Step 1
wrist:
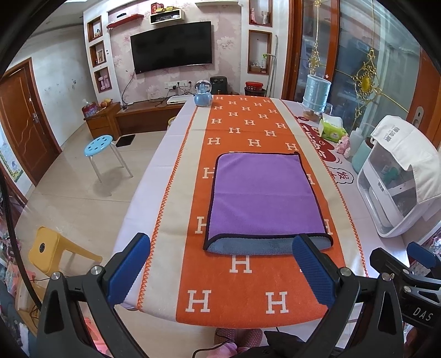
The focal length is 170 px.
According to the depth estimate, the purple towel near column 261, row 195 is 435 millimetres from the camera.
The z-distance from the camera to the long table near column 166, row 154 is 570 millimetres.
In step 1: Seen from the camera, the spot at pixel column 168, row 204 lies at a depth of 422 millimetres.
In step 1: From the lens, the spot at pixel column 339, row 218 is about 378 millimetres away.
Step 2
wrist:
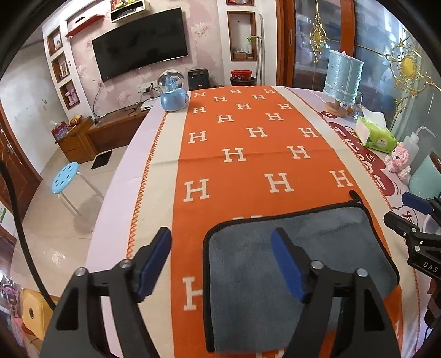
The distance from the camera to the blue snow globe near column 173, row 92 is 499 millimetres.
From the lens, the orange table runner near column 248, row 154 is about 354 millimetres away.
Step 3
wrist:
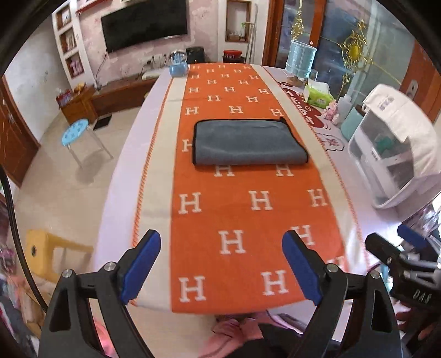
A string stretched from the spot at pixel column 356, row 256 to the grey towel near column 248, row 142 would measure 405 millimetres.
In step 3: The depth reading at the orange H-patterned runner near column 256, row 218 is 335 millimetres.
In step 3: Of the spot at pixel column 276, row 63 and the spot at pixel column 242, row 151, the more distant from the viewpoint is the spot at pixel column 276, row 63.
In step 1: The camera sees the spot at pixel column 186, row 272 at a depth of 305 millimetres.
